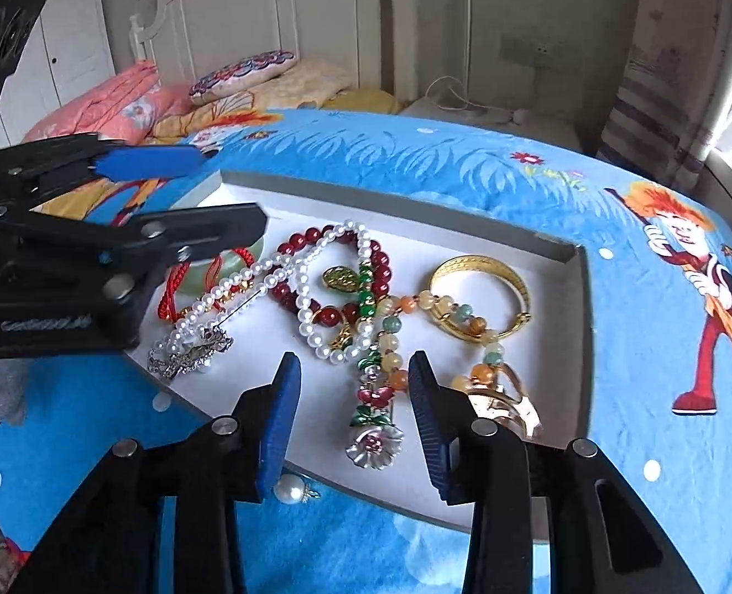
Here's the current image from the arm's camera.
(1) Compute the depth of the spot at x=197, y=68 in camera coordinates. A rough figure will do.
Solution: 117 centimetres
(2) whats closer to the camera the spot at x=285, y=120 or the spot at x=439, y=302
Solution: the spot at x=439, y=302
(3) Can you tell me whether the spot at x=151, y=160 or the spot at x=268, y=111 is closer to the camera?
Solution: the spot at x=151, y=160
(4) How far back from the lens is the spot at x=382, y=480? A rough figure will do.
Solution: 13 centimetres
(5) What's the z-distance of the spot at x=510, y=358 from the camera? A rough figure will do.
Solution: 17 centimetres
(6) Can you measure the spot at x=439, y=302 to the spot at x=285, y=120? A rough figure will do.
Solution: 38 centimetres
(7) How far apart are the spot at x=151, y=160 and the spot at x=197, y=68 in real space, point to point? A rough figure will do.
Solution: 157 centimetres
